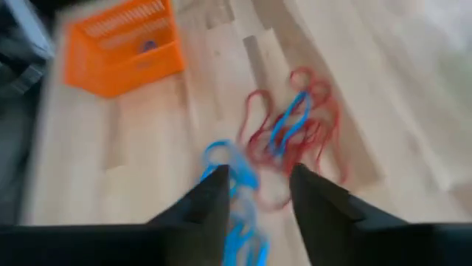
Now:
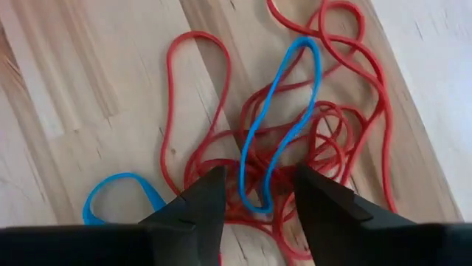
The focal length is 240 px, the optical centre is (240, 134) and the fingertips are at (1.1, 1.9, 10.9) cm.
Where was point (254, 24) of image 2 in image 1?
[283, 87]
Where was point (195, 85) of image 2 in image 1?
[257, 111]
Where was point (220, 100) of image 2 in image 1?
[267, 116]
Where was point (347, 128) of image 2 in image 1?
[322, 130]
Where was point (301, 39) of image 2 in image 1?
[303, 94]
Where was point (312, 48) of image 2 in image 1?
[308, 98]
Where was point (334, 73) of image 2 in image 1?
[316, 108]
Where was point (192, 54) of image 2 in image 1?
[257, 98]
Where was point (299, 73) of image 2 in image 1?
[301, 107]
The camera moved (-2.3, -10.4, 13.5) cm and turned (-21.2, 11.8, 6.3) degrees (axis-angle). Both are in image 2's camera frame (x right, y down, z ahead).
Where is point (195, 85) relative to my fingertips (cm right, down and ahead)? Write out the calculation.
Match in image 1: (257, 111)
Lens distortion: small
Corrected for the turn = (257, 111) rotated by (21.2, -11.8, -6.3) degrees = (198, 14)
Disparity in y = 14 - 85 = -71 px
Pixels from centre = 14 - 134 = -120 px
Depth = (focal length * move down - pixels from centre * move ahead) / disparity = (240 * (-10.4) - (-120) * 13.5) / (-71) = (-2496 - (-1620)) / (-71) = -876 / (-71) = 12.3 cm
Right of the camera = (x - centre x) * depth / focal length = (195 - 240) * 12.3 / 240 = -2.3 cm
Down from the camera = (y - centre y) * depth / focal length = (85 - 134) * 12.3 / 240 = -2.5 cm
From the fingertips = (right, down, depth) - fingertips = (-2.3, -2.5, 12.3) - (1.1, 1.9, 10.9) = (-3.4, -4.4, 1.4) cm
If I closed now, would that point be between the fingertips? no
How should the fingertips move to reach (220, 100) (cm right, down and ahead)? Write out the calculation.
Match in image 1: (267, 116)
Lens distortion: small
Corrected for the turn = (267, 116) rotated by (21.2, -11.8, -6.3) degrees = (209, 19)
Disparity in y = 19 - 100 = -81 px
Pixels from centre = 19 - 134 = -115 px
Depth = (focal length * move down - pixels from centre * move ahead) / disparity = (240 * (-10.4) - (-115) * 13.5) / (-81) = (-2496 - (-1552.5)) / (-81) = -943.5 / (-81) = 11.6 cm
Right of the camera = (x - centre x) * depth / focal length = (220 - 240) * 11.6 / 240 = -1.0 cm
Down from the camera = (y - centre y) * depth / focal length = (100 - 134) * 11.6 / 240 = -1.6 cm
From the fingertips = (right, down, depth) - fingertips = (-1.0, -1.6, 11.6) - (1.1, 1.9, 10.9) = (-2.1, -3.5, 0.7) cm
If I closed now, would that point be between the fingertips? no
